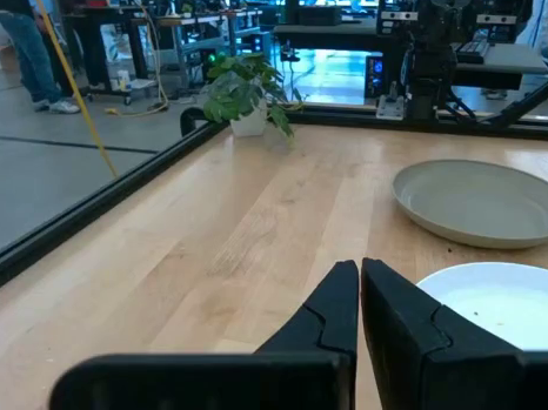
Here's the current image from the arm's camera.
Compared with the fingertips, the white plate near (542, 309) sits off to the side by 16.4 cm to the right.
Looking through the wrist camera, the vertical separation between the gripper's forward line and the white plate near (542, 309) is 12.5 cm down.
